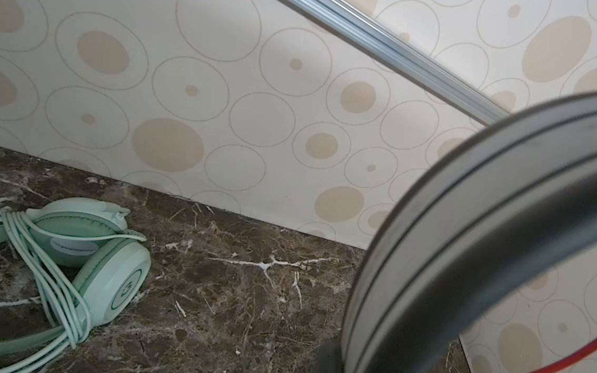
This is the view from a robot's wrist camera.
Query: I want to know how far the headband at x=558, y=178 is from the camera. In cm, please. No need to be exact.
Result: 5
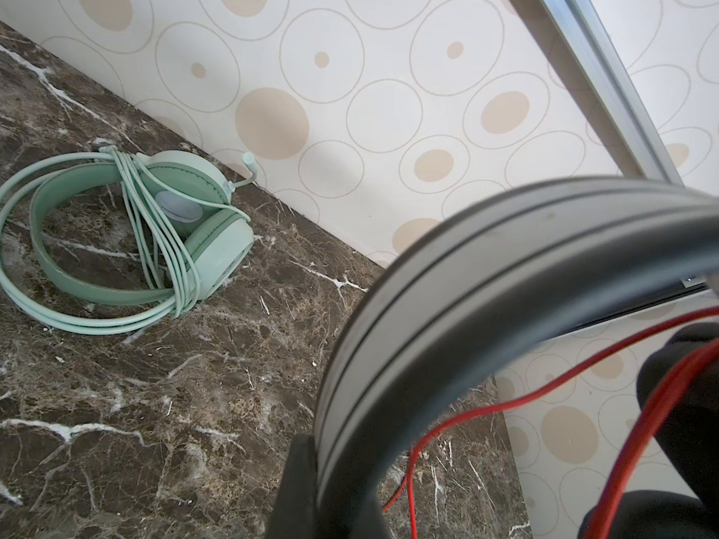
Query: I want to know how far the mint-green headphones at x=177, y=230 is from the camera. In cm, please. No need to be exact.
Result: 34
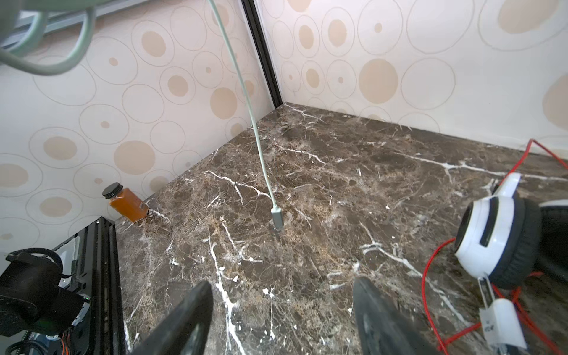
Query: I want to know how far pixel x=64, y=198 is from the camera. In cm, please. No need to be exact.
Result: 55
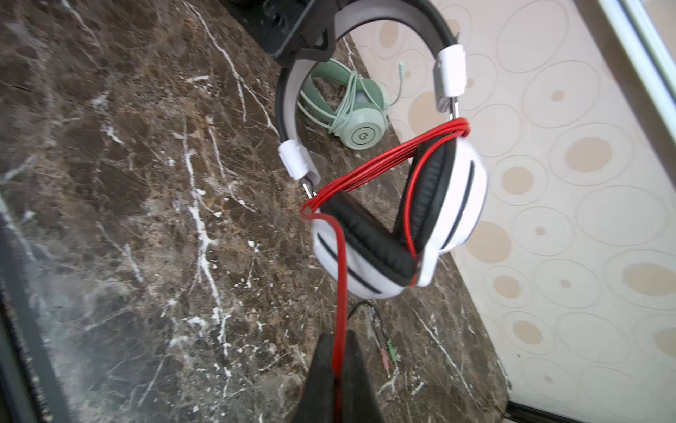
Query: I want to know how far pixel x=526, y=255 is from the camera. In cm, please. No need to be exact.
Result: 54
